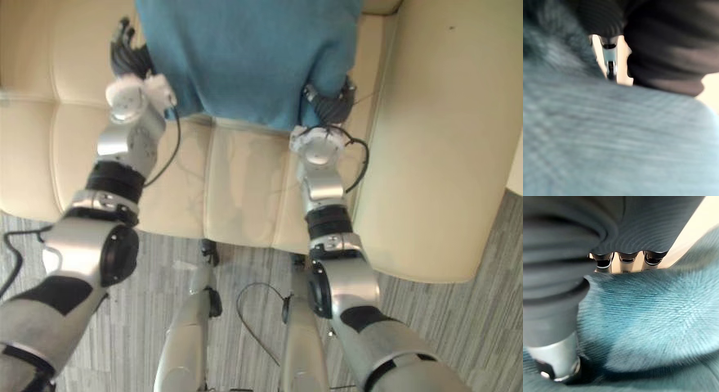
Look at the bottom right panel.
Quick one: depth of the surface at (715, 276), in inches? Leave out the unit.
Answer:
4.1
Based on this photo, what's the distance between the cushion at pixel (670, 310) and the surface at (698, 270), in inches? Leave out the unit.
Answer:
1.6
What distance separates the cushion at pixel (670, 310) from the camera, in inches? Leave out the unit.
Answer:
4.1
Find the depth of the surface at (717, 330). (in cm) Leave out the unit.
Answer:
10.0
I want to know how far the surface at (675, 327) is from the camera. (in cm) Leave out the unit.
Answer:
10.3
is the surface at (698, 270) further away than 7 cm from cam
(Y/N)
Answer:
Y.
